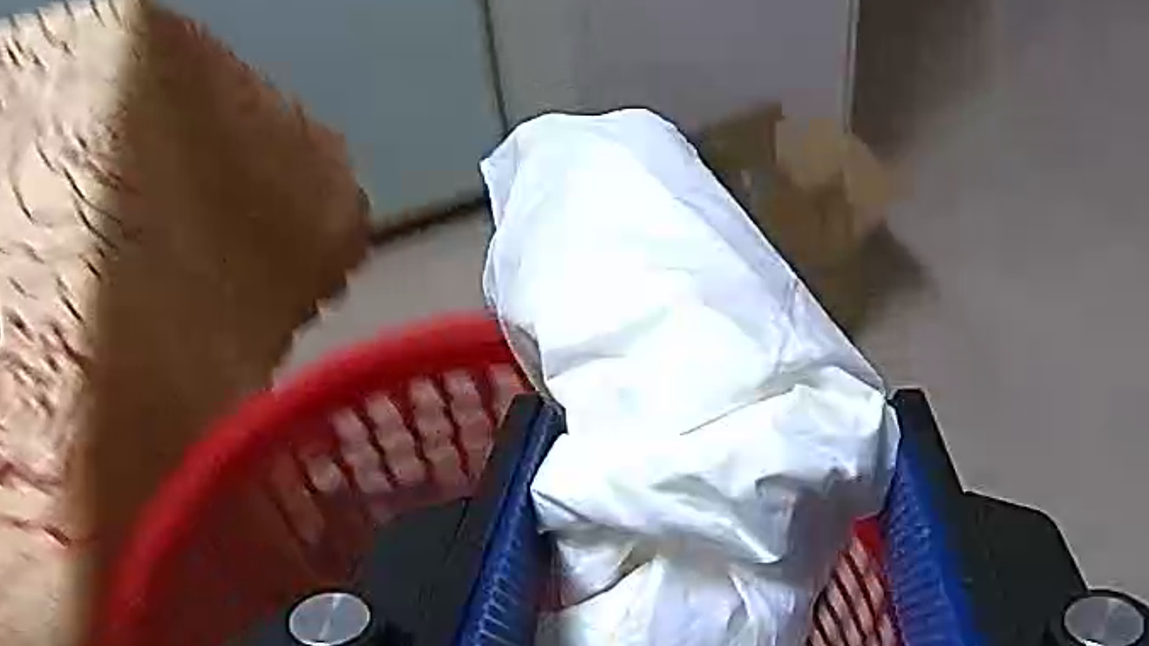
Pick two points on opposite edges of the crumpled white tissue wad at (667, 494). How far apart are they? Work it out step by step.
Real span ≈ 3.5 cm
Opposite edges: (531, 493), (885, 497)
Span in pixels = √((885 - 531)² + (497 - 493)²) = 354 px
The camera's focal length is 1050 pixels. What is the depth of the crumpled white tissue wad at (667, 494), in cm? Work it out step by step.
Depth = focal length · real span / span in pixels = 1050 · 3.5 / 354 = 10.4 cm
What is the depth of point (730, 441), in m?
0.10
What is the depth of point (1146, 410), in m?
1.11
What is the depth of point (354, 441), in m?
0.29
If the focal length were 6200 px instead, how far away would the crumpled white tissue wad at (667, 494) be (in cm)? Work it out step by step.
Depth = focal length · real span / span in pixels = 6200 · 3.5 / 354 = 61.3 cm
